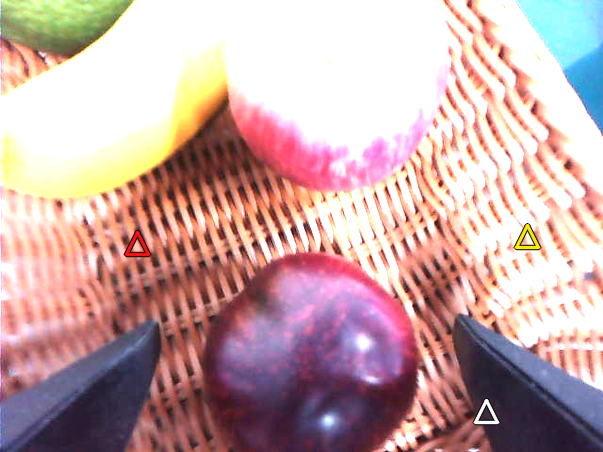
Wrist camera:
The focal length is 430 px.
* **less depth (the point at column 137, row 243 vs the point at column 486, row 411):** point at column 486, row 411
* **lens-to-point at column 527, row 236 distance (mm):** 146
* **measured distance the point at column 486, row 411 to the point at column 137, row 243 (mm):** 133
